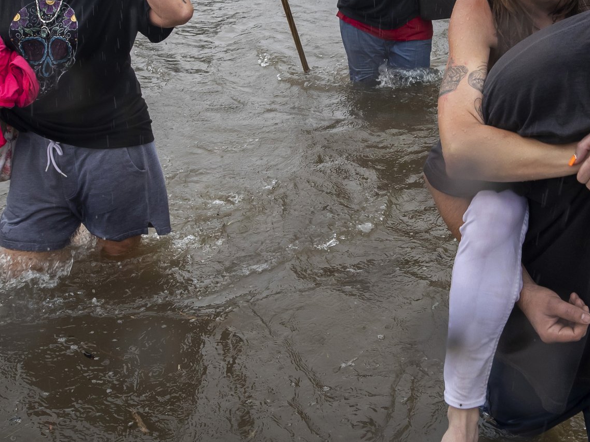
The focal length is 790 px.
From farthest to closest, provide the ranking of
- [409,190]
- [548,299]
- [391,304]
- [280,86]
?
[280,86] → [409,190] → [391,304] → [548,299]

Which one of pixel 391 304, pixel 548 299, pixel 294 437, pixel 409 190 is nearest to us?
pixel 548 299

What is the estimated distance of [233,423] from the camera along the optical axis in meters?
3.05

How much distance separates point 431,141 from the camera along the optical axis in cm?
557

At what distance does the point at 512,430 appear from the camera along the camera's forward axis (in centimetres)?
257

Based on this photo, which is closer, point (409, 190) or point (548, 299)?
point (548, 299)

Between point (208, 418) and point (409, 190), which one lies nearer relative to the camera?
point (208, 418)

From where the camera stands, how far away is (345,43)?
19.8 ft

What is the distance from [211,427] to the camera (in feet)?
9.97

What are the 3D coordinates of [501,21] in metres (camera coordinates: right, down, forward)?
(0.63, -0.61, 2.34)

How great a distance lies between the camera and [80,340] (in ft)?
11.8

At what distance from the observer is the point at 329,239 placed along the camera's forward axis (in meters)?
4.40

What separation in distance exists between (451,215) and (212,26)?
7096 millimetres

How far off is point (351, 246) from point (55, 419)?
1.79m

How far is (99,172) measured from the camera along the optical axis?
3583mm

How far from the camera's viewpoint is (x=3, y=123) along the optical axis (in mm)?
3552

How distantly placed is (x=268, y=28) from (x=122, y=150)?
551 centimetres

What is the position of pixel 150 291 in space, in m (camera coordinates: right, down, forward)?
(-0.68, 0.34, 3.95)

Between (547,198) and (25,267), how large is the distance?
8.82ft

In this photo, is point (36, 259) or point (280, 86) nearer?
point (36, 259)

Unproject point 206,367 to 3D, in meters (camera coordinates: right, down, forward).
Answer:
(-0.36, 0.61, 3.39)

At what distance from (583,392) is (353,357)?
1322mm

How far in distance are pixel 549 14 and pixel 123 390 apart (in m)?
2.16
